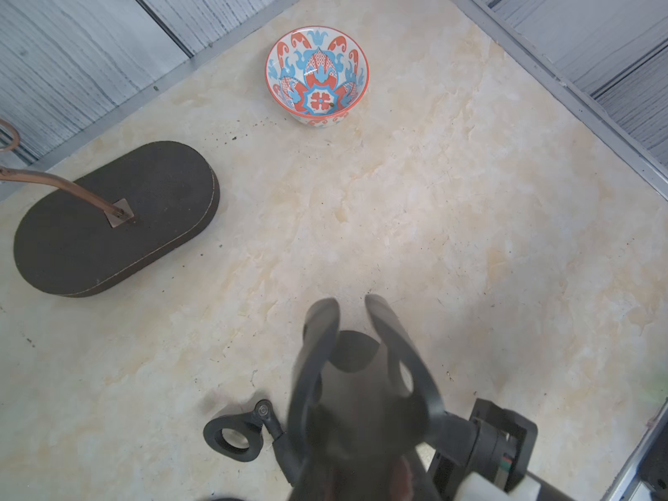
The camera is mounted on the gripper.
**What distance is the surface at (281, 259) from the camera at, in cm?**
34.1 cm

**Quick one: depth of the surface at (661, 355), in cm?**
30.5 cm

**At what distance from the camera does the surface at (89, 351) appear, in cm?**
31.7 cm

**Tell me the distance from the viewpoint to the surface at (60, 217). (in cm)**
33.7 cm

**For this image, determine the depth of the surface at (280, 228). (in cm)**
35.1 cm

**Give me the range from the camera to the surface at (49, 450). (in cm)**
29.3 cm

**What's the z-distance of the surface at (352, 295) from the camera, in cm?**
32.9 cm

